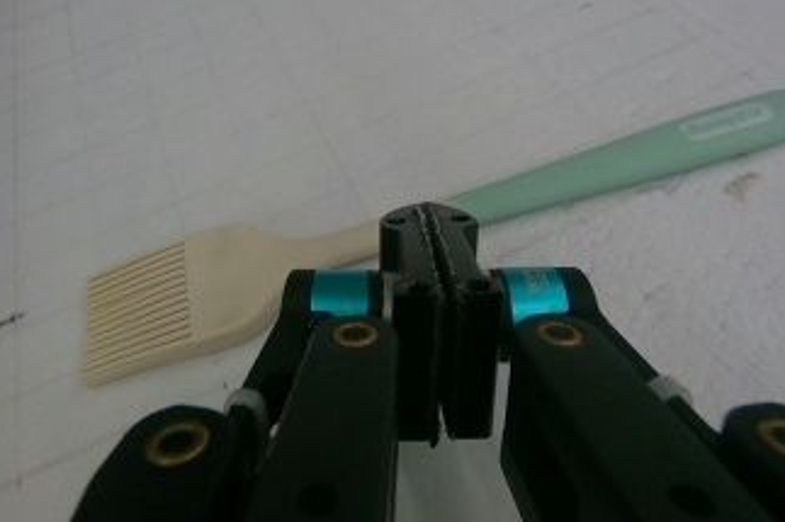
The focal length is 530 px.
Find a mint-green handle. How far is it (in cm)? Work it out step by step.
Location: (742, 127)
Endpoints: (639, 135), (652, 179)
Span in pixels = sqrt((652 - 639)^2 + (179 - 135)^2) = 46 px
Physical span: about 1.2 cm
Depth = focal length * physical span / span in pixels = 530 * 1.2 / 46 = 13.8 cm
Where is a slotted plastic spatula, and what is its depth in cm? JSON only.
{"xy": [185, 299], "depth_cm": 13.0}
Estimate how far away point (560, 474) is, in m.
0.058
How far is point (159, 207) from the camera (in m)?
0.155
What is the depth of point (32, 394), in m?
0.125
